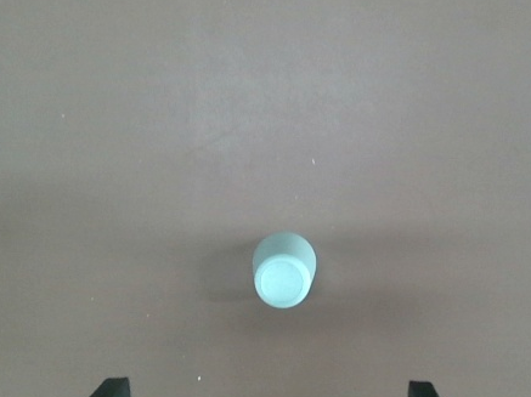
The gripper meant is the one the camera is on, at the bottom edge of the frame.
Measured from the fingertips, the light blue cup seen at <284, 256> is 310 millimetres away.
